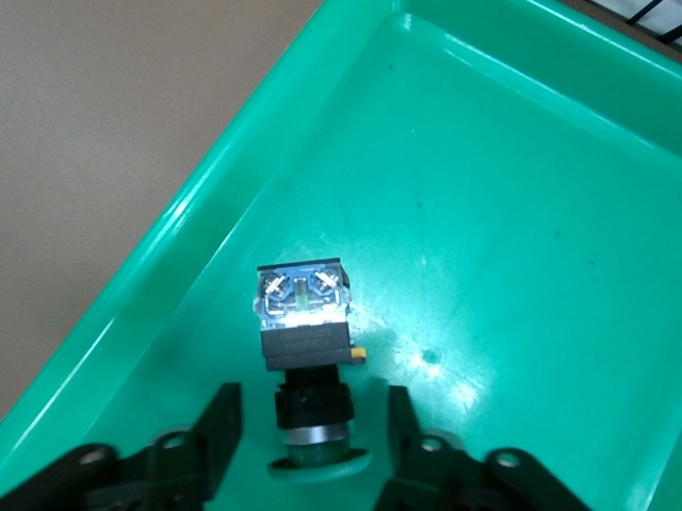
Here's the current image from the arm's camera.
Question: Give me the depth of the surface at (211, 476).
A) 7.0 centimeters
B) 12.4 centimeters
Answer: B)

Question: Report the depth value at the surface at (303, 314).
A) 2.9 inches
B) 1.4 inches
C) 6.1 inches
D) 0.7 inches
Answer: C)

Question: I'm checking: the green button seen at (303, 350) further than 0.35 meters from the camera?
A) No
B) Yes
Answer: A)

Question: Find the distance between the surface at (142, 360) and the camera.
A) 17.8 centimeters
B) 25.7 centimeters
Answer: A)

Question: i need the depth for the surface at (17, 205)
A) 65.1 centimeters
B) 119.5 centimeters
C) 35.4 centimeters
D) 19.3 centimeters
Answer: D)

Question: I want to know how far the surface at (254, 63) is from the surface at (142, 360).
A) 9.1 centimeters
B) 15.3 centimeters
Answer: B)

